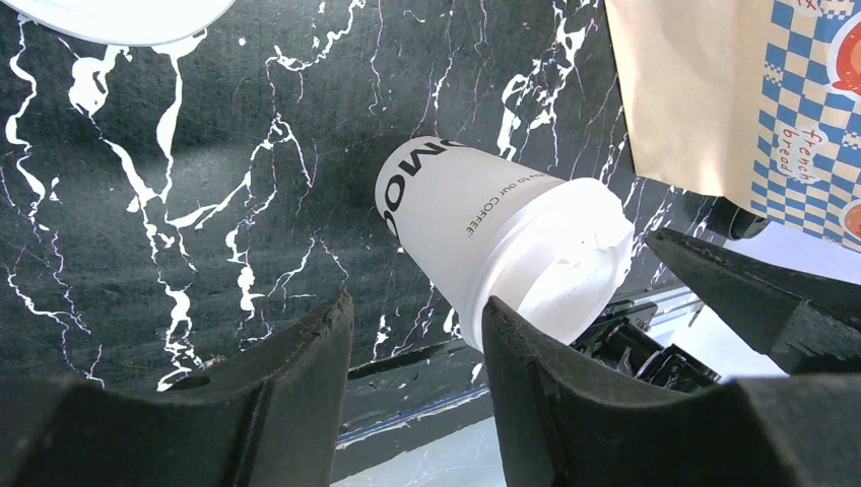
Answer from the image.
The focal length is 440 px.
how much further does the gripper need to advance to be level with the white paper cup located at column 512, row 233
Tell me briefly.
Estimated 0.026 meters.

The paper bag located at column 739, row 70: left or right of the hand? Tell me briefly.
Right.

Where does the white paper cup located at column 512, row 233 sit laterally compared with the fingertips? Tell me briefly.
I'd say 0.035 meters right.

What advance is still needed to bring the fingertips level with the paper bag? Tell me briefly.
Approx. 0.164 meters.

